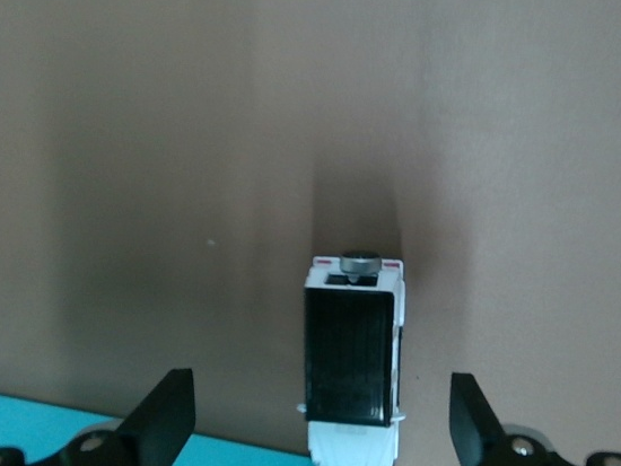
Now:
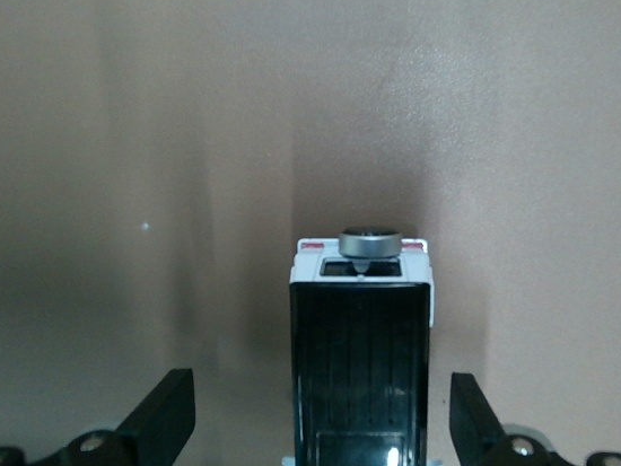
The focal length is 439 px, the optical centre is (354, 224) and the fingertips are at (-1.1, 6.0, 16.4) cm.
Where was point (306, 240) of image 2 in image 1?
[319, 258]
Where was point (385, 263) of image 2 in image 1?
[369, 277]
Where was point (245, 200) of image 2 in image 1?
[279, 225]
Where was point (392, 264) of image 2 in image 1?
[373, 278]
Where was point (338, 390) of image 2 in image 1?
[333, 358]
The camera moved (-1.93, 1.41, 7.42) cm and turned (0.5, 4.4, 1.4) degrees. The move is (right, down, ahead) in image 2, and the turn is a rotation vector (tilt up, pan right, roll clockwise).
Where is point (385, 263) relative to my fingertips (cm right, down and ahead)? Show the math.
In image 1: (369, 277)
Lens distortion: small
With the camera's turn undone = (369, 277) rotated by (-0.5, -4.4, -1.4) degrees = (337, 281)
Shift in x = 337 − 385 = -48 px
Pixels from centre = 337 − 354 = -17 px
Depth = (focal length × move right − pixels from centre × move ahead) ÷ shift = (439 × (-1.93) − (-17) × 7.42) ÷ (-48) = (-847.27 − (-126.14)) ÷ (-48) = -721.13 ÷ (-48) = 15.0 cm
Right of the camera = (x − centre x) × depth ÷ focal length = (385 − 354) × 15.0 ÷ 439 = 1.1 cm
Down from the camera = (y − centre y) × depth ÷ focal length = (263 − 224) × 15.0 ÷ 439 = 1.3 cm
Offset = (right, down, depth) − fingertips = (1.1, 1.3, 15.0) − (-1.1, 6.0, 16.4) = (2.2, -4.7, -1.4) cm
Would the fingertips close on that exact spot? no
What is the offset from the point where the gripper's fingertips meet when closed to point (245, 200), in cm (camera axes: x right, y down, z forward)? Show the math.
In image 1: (279, 225)
Lens distortion: small
With the camera's turn undone = (279, 225) rotated by (-0.5, -4.4, -1.4) degrees = (244, 231)
Shift in y = 231 − 200 = 31 px
Pixels from centre = 231 − 224 = 7 px
Depth = (focal length × move down − pixels from centre × move ahead) ÷ shift = (439 × 1.41 − 7 × 7.42) ÷ 31 = (618.99 − 51.94) ÷ 31 = 567.05 ÷ 31 = 18.3 cm
Right of the camera = (x − centre x) × depth ÷ focal length = (245 − 354) × 18.3 ÷ 439 = -4.5 cm
Down from the camera = (y − centre y) × depth ÷ focal length = (200 − 224) × 18.3 ÷ 439 = -1.0 cm
Offset = (right, down, depth) − fingertips = (-4.5, -1.0, 18.3) − (-1.1, 6.0, 16.4) = (-3.4, -7.0, 1.9) cm
Would the fingertips close on that exact spot? no
